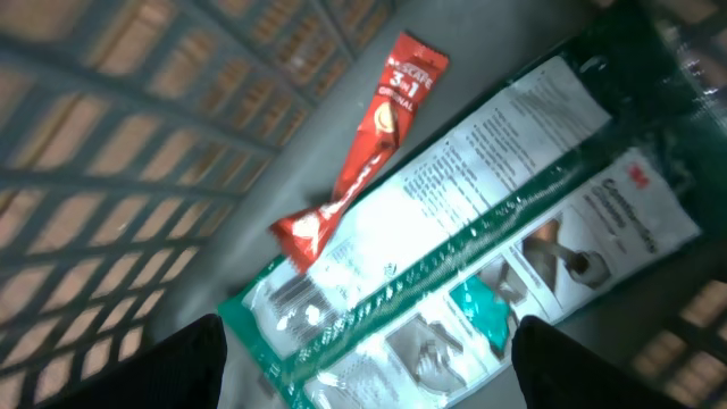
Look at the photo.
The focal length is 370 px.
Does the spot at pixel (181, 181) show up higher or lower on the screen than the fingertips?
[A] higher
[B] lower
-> [A] higher
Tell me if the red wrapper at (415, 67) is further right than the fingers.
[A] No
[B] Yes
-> [B] Yes
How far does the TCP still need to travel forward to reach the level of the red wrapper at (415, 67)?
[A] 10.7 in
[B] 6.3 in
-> [B] 6.3 in
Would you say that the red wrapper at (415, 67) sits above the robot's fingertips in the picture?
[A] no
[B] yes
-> [B] yes
